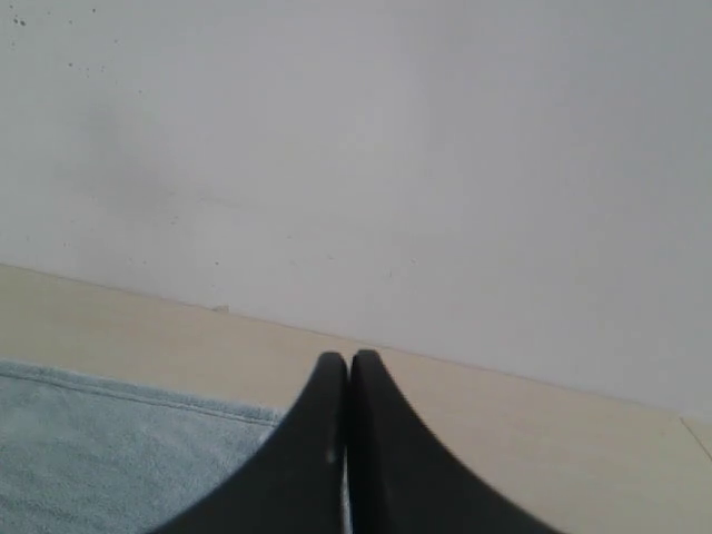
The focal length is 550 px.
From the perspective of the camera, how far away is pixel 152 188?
0.671 m

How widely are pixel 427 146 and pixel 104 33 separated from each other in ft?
1.251

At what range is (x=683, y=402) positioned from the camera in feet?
2.199

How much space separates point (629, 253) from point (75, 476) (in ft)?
1.908

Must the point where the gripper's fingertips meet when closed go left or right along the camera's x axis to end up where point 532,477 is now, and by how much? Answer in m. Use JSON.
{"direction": "right", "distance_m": 0.166}

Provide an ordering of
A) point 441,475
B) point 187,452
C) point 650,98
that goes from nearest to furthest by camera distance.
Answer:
1. point 441,475
2. point 187,452
3. point 650,98

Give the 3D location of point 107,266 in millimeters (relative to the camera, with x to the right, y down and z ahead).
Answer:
(-321, 31, 717)

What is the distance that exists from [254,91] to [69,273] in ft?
1.161

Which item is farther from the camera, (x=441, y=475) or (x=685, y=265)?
(x=685, y=265)

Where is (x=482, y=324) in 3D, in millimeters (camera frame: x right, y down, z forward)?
(157, 100, 675)

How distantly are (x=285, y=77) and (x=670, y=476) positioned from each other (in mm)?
574

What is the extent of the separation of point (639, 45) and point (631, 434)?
1.362 feet

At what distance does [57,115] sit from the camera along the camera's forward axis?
654 mm

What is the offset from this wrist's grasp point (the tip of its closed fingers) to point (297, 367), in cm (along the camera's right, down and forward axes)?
(-6.5, 11.2, 51.2)

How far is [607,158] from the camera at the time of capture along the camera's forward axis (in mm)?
588

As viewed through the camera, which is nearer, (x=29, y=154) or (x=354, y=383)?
(x=354, y=383)

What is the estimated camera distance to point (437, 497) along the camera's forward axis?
66 millimetres

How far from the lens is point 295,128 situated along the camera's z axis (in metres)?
0.623

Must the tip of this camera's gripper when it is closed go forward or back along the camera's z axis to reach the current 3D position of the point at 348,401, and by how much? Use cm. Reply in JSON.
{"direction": "back", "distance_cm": 2.6}

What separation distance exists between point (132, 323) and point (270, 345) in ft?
0.550

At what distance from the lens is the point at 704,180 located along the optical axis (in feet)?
1.914

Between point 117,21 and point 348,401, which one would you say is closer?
point 348,401

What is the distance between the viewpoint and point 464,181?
2.025 feet

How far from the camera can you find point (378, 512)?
0.209 feet

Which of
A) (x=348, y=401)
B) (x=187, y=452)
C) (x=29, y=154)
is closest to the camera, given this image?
(x=348, y=401)

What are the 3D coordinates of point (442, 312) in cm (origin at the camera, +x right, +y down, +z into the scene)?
(10.9, 8.6, 67.6)

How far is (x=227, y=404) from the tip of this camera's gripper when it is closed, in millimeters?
457
